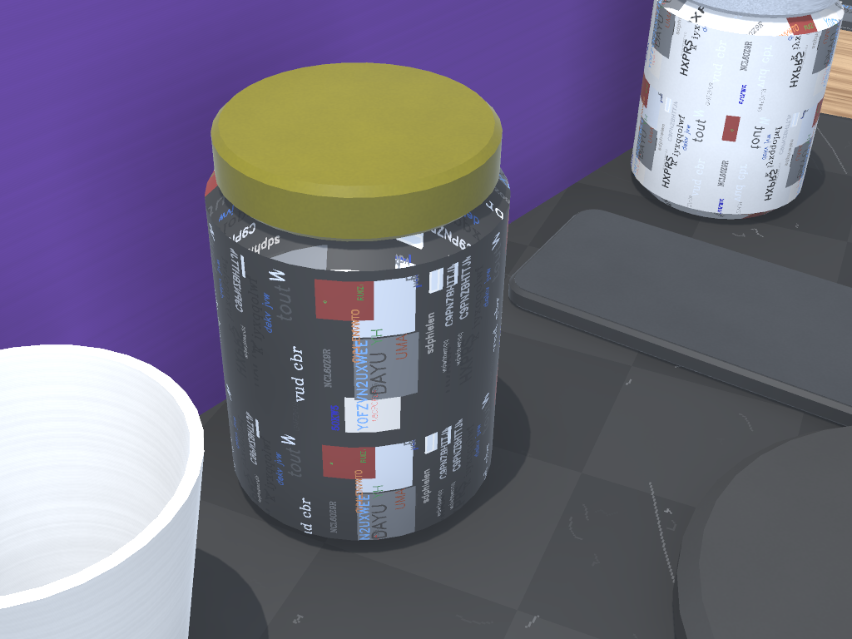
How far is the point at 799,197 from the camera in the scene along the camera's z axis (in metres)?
0.496

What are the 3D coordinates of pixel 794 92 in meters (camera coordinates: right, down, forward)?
(0.143, -0.088, 0.443)

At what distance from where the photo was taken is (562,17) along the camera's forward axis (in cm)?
44.1

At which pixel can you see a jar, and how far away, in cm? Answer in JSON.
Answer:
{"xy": [359, 294], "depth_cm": 27.2}

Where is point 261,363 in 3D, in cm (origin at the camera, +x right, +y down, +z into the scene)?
(-4.2, 1.1, 29.4)

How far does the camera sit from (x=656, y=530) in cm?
33.5

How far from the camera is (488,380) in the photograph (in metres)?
0.317

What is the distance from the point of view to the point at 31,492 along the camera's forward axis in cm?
28.8

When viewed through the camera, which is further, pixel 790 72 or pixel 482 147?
pixel 790 72

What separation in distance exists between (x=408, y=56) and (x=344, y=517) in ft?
0.514

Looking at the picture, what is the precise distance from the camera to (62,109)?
284 mm

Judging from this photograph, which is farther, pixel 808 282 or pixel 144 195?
pixel 808 282

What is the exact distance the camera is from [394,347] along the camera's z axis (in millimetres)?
283

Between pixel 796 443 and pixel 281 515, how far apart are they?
0.505ft

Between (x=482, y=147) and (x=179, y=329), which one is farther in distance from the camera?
(x=179, y=329)

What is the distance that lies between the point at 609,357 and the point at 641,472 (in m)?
0.058

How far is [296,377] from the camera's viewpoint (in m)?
0.290

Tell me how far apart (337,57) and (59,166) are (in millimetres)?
100
